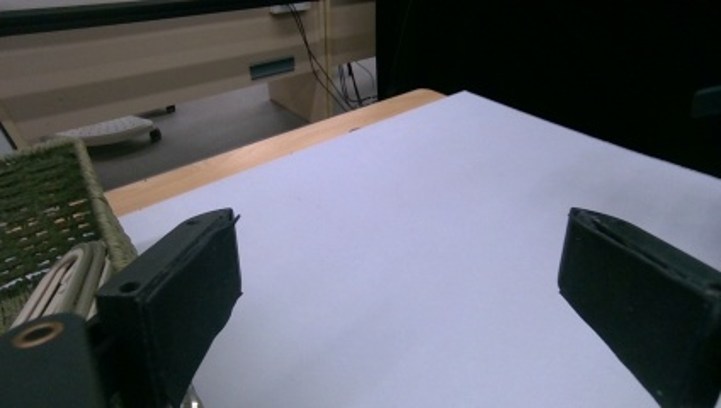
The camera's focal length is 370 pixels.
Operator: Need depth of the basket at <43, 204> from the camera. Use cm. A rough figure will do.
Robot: 30 cm
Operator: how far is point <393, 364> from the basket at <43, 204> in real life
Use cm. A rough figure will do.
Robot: 31 cm
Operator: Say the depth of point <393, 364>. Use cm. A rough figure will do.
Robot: 27 cm
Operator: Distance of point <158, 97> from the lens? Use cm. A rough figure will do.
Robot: 132 cm
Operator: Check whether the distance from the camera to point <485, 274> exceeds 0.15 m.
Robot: yes
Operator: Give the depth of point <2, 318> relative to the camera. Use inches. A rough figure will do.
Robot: 11 in
